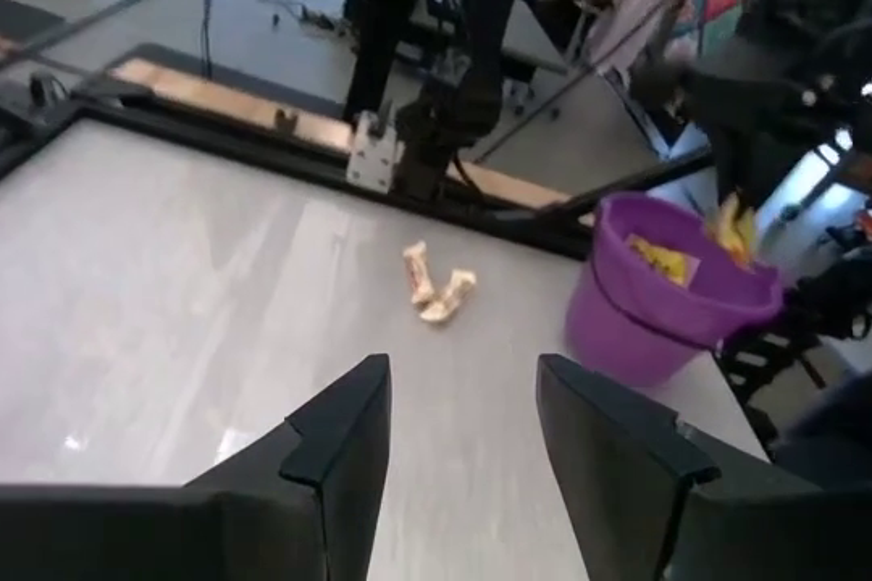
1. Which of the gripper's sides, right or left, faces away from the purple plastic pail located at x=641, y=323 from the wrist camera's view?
left
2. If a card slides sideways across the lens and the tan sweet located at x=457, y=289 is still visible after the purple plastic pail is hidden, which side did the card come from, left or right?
right
